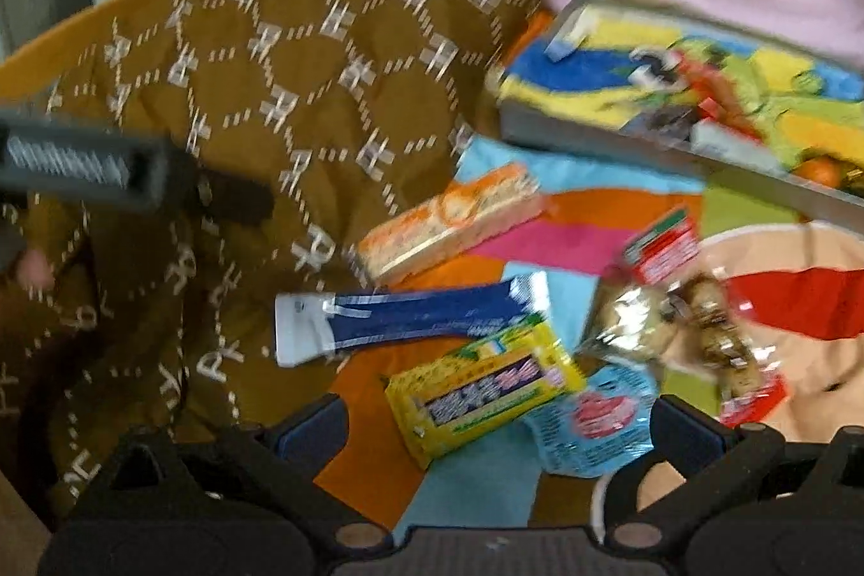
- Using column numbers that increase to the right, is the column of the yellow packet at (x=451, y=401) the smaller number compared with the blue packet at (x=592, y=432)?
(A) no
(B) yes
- B
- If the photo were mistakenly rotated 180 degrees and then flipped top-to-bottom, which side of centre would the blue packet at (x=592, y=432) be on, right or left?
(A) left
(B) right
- A
